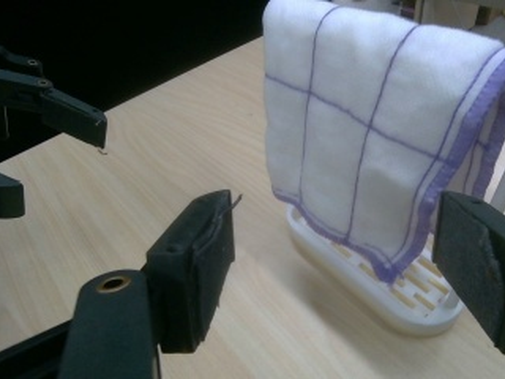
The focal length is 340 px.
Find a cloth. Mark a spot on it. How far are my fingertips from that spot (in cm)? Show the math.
Where the fingertips would meet: pixel (329, 209), depth ≈ 11.2 cm
Cloth: pixel (363, 135), depth ≈ 16.9 cm
Ahead = object depth - fingertip depth = 16.9 - 11.2 = 5.7 cm
Right of the fingertips ≈ 2.1 cm
Down from the fingertips ≈ -3.3 cm
Distance = sqrt(ahead^2 + right^2 + down^2) = sqrt(5.7^2 + 2.1^2 + (-3.3)^2) = 6.9 cm
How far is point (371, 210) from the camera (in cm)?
18.9
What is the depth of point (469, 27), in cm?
186.0
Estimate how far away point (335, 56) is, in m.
0.165
